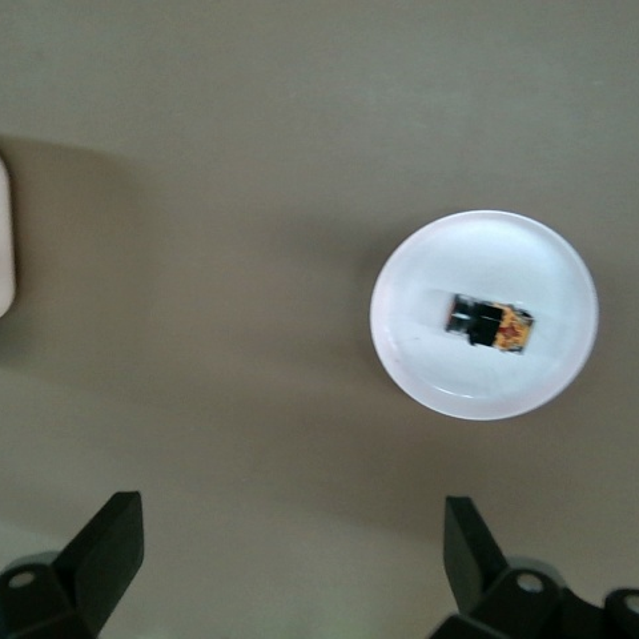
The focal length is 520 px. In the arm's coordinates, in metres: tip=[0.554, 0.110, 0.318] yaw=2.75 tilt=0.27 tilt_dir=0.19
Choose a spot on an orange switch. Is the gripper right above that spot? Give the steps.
Orange switch: at (490, 324)
Spot straight below the gripper: (393, 298)
Gap right in the picture ≈ 0.082 m
Gap up in the picture ≈ -0.014 m
Picture right, in the arm's axes = (cos(yaw), sin(yaw)) = (cos(2.75), sin(2.75)) = (-0.924, 0.382)
Picture up, in the arm's axes = (-sin(yaw), cos(yaw)) = (-0.382, -0.924)
Move = gap right * picture right + gap up * picture up = 0.082 * (-0.924, 0.382) + (-0.014) * (-0.382, -0.924) = (-0.070, 0.044) m
Goal = tip + move = (0.554, 0.110) + (-0.070, 0.044) = (0.484, 0.154) m
Distance to move = sqrt((-0.070)^2 + 0.044^2) = 0.083 m
Lined up (within 0.02 m)? 0.083 >= 0.02, so no
